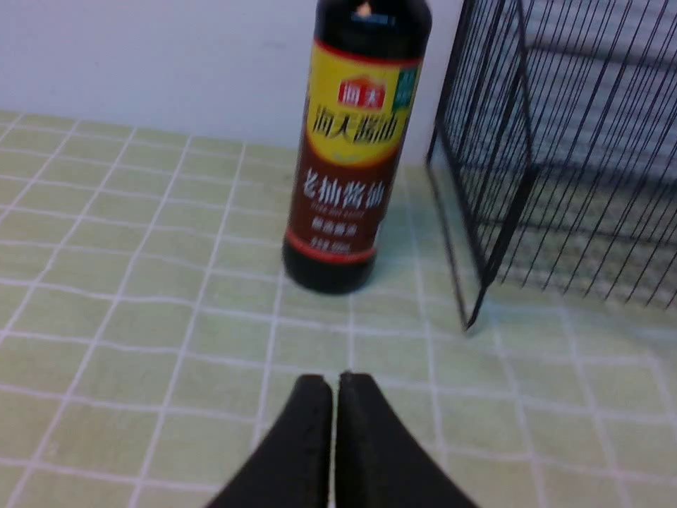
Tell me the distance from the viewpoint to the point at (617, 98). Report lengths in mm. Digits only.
558

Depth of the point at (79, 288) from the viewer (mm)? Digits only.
385

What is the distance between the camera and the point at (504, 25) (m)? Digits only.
0.487

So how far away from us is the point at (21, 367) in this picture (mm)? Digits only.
329

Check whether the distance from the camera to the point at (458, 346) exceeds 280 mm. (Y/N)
Y

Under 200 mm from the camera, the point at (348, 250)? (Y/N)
N

